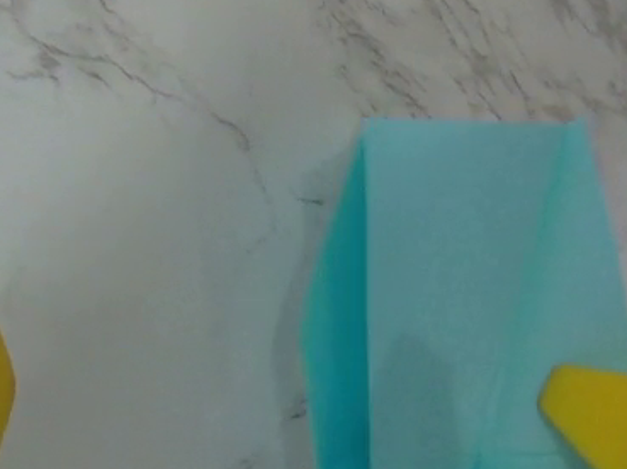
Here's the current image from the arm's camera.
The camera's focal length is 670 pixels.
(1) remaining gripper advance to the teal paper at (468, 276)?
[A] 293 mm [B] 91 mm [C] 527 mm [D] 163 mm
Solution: [B]
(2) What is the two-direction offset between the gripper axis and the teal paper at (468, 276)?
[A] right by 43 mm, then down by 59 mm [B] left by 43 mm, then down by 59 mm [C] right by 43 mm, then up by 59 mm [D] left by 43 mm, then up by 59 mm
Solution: [A]
